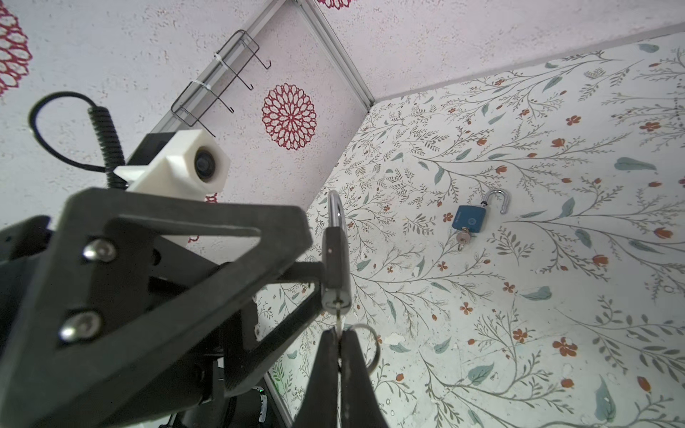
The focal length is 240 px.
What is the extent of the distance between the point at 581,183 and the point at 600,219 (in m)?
0.052

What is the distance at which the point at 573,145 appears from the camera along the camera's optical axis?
1.072ft

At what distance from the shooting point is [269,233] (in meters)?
0.080

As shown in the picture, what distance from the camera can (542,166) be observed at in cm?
33.9

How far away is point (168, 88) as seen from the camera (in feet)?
1.703

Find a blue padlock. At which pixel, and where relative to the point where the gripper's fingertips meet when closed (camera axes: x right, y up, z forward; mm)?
(468,219), offset (190, 35, 257)

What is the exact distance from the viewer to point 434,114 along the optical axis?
1.818 ft

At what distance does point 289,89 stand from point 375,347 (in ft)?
2.096

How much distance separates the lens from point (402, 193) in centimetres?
48.4

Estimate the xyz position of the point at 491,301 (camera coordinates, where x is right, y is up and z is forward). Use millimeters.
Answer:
(185, -107, 292)

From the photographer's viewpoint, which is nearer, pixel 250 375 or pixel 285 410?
pixel 250 375

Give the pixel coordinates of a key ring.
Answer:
(366, 344)

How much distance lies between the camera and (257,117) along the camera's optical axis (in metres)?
0.643

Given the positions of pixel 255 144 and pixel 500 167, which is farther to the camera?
pixel 255 144

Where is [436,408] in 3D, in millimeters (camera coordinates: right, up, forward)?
(109, -213, 271)

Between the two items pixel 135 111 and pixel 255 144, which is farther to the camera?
pixel 255 144

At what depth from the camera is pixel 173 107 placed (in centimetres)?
51.0

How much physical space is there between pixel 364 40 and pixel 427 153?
38.9 centimetres
